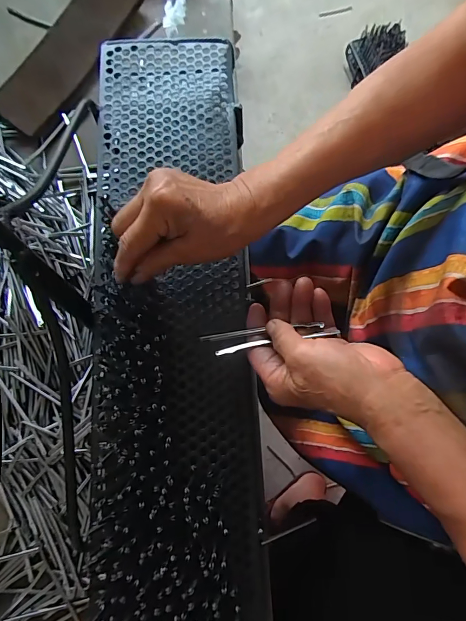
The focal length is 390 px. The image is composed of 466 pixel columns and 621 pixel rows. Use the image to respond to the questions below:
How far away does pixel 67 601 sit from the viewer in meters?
0.384

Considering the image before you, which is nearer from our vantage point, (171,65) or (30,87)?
(171,65)

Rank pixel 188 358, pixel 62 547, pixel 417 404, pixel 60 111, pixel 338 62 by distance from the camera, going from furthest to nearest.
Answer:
pixel 338 62 → pixel 60 111 → pixel 62 547 → pixel 188 358 → pixel 417 404

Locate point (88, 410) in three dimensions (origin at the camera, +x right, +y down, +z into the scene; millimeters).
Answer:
(-159, 112, 426)

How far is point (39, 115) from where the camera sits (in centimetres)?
51.6

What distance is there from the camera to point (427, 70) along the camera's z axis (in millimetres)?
291

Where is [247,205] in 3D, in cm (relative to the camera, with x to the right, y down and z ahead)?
(1.2, -8.1, 30.7)

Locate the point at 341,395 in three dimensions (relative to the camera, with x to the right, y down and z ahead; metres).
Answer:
(0.072, 0.057, 0.253)

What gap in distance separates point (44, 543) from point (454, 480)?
15.92 inches

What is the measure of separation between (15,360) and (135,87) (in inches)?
12.73

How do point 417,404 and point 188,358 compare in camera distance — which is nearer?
point 417,404

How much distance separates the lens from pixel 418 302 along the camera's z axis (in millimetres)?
312

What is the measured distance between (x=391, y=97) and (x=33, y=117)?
17.33 inches

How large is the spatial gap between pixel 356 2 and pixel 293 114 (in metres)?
0.422

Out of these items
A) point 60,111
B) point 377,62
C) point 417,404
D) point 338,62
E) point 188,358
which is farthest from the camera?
point 338,62

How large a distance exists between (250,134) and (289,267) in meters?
0.755

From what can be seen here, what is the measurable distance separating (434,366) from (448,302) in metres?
0.048

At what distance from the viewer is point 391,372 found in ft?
0.862

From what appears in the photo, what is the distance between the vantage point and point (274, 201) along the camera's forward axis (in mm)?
310

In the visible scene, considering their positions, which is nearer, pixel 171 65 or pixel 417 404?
pixel 417 404

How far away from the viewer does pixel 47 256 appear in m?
0.466

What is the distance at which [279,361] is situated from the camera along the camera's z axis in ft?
1.006

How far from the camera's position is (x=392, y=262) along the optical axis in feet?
1.271
